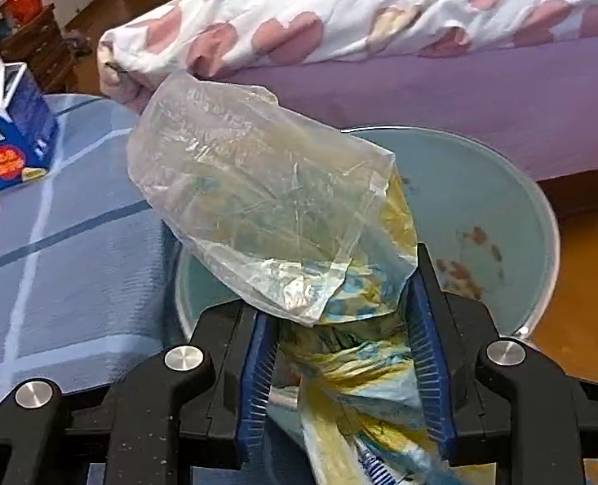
estimated depth of the bin at <507, 231>: 31.6 cm.
camera range to the spot at <135, 324>: 25.3 cm.
the spot at <445, 156> depth (from camera): 33.9 cm.
the spot at <188, 6> depth: 79.7 cm.
the spot at <341, 102> camera range: 79.7 cm.
the spot at <461, 72> depth (from camera): 74.9 cm.
